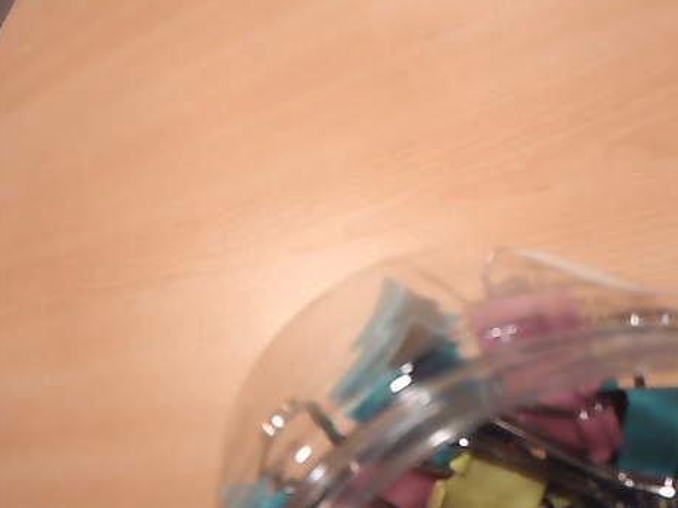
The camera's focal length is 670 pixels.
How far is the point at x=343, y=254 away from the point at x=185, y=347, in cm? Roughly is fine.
9 cm.
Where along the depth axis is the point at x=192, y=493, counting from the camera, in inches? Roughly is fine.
11 in.
